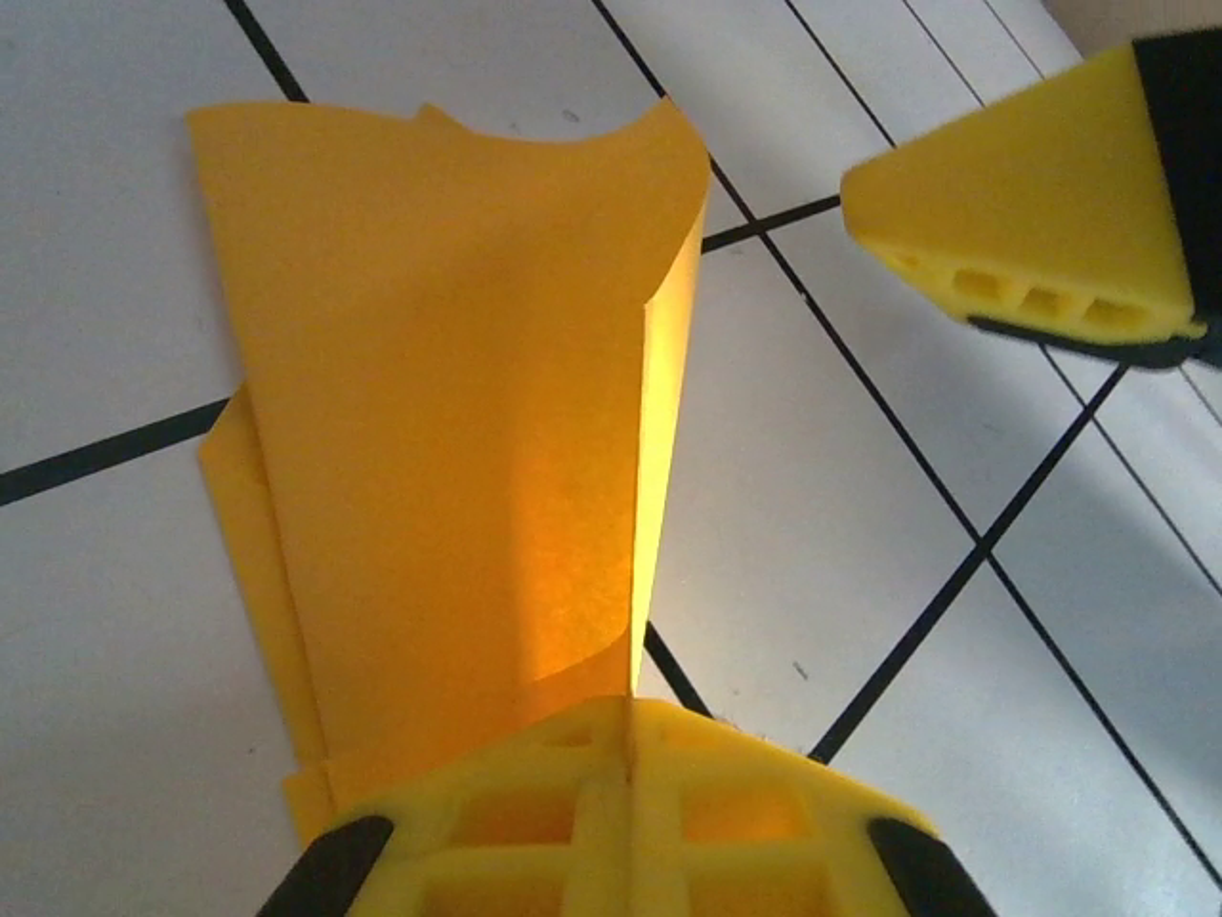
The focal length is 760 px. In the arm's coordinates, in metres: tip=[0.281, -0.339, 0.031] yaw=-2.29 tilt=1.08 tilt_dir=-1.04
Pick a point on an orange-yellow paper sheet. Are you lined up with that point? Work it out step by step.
Orange-yellow paper sheet: at (434, 459)
Spot straight below the gripper: (540, 763)
Error right in the image ≈ -0.023 m
Error up in the image ≈ 0.043 m
Image right, in the arm's axes = (cos(yaw), sin(yaw)) = (cos(-2.29), sin(-2.29)) = (-0.659, -0.752)
Image up, in the arm's axes = (-sin(yaw), cos(yaw)) = (0.752, -0.659)
Move = error right × image right + error up × image up = -0.023 × (-0.659, -0.752) + 0.043 × (0.752, -0.659) = (0.047, -0.011) m
Goal = tip + move = (0.281, -0.339) + (0.047, -0.011) = (0.328, -0.350) m
Distance to move = √(0.047² + (-0.011)²) = 0.048 m
Lined up (within 0.02 m)? 0.048 ≥ 0.02, so no
